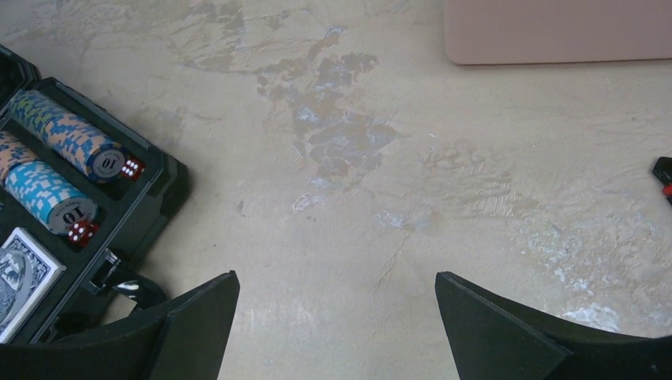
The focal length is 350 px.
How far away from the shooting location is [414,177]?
0.29 metres

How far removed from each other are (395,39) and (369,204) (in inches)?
6.80

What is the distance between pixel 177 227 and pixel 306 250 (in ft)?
0.44

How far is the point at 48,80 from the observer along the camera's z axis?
356mm

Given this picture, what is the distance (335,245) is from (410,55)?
0.20 m

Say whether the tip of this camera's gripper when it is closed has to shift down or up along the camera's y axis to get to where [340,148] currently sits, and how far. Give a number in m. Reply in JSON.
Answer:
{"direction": "up", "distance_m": 0.078}

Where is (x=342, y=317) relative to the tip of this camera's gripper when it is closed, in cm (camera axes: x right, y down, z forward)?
(0.3, 6.2, 12.7)

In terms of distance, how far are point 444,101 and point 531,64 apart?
0.08 metres

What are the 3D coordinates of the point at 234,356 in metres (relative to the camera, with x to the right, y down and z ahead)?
(-0.089, 0.134, 0.282)

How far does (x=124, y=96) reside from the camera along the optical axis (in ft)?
1.31

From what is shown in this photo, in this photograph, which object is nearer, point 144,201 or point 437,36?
point 144,201

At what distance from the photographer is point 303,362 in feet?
0.88

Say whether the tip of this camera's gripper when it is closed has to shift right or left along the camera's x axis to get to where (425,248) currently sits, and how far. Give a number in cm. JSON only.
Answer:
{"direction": "right", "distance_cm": 6.9}

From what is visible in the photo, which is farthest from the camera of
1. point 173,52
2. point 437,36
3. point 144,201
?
point 173,52

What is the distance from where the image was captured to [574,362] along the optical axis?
61 mm

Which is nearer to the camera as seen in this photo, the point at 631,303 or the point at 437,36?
the point at 631,303

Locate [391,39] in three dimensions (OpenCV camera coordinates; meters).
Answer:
(0.049, -0.155, 0.343)

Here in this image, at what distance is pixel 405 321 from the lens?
0.861 ft

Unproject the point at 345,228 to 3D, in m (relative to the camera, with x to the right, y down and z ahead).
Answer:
(0.003, 0.029, 0.294)

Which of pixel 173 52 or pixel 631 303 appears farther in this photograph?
pixel 173 52

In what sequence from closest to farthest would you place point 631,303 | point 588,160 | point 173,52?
1. point 631,303
2. point 588,160
3. point 173,52

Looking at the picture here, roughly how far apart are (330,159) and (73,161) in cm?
22.7

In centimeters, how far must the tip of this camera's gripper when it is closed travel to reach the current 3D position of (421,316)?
14.2

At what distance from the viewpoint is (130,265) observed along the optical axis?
306 mm

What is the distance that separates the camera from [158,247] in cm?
32.8

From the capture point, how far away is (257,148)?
1.109 ft

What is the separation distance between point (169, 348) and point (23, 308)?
0.927 feet
